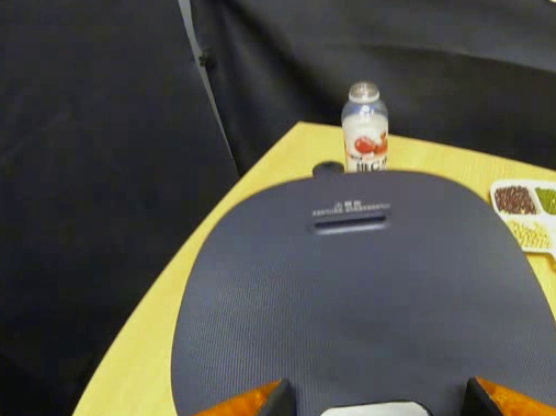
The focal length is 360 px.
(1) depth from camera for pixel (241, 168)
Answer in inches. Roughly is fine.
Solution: I'd say 40 inches.
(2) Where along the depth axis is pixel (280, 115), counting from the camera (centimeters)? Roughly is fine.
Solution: Depth: 77 centimeters.
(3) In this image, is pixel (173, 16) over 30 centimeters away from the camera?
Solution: Yes
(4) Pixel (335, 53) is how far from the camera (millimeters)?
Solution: That's 608 millimeters.
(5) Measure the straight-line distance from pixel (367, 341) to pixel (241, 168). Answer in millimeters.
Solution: About 902 millimeters apart.
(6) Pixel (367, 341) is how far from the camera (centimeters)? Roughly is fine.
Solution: Roughly 16 centimeters from the viewpoint.
